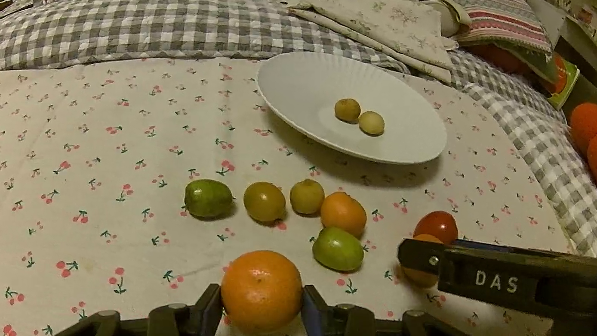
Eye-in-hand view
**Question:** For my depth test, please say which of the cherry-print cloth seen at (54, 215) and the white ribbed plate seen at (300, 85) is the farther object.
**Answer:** That's the white ribbed plate.

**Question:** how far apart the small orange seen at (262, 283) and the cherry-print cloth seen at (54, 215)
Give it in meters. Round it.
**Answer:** About 0.19 m apart.

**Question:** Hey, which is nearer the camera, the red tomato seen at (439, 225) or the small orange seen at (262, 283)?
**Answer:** Going with the small orange.

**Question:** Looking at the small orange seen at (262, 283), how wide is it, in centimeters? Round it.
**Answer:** About 4 cm across.

